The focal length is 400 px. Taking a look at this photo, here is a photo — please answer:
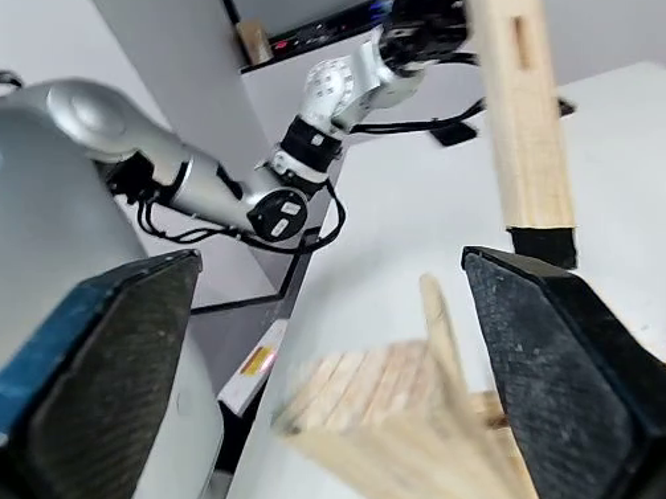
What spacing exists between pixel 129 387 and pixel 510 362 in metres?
0.071

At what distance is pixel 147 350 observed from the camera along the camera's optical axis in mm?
74

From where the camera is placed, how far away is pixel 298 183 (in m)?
0.430

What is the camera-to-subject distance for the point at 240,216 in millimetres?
417

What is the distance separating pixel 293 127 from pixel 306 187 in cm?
6.4

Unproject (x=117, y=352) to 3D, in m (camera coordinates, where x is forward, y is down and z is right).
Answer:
(0.065, 0.017, -0.035)

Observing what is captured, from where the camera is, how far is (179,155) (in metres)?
0.371

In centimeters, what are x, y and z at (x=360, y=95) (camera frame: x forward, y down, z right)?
(38.1, -14.6, 2.6)

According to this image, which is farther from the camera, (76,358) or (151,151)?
(151,151)

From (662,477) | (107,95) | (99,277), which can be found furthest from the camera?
(107,95)

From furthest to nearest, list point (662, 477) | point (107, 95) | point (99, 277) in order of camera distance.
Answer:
point (107, 95), point (99, 277), point (662, 477)

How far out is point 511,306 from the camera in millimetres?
79

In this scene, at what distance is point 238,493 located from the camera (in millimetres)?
339

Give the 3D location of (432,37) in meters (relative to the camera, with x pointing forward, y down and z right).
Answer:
(0.309, -0.162, 0.076)

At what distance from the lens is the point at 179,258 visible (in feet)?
0.309

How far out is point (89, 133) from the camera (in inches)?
11.84

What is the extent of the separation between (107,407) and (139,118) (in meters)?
0.337

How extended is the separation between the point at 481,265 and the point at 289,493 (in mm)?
309

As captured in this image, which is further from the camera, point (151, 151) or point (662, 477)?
point (151, 151)

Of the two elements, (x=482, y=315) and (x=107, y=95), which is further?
(x=107, y=95)

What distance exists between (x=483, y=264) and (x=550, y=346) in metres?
0.030

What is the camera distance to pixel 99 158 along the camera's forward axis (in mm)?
313
